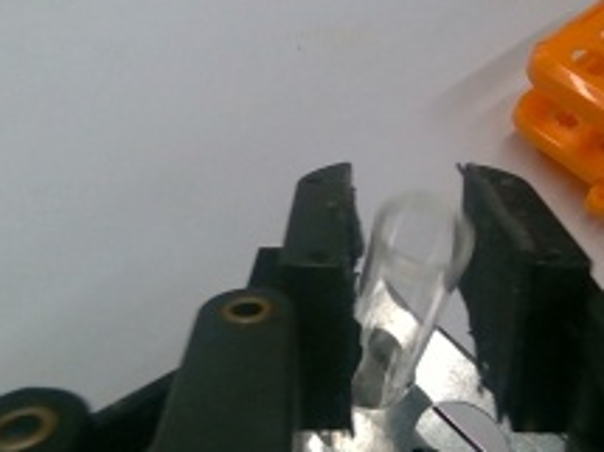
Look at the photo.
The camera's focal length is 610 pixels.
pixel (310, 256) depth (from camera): 7.8 centimeters
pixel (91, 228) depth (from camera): 22.6 centimeters
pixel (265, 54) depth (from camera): 28.9 centimeters
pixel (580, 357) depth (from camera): 7.0 centimeters
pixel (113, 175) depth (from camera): 24.1 centimeters
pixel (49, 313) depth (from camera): 20.6 centimeters
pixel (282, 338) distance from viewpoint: 6.7 centimeters
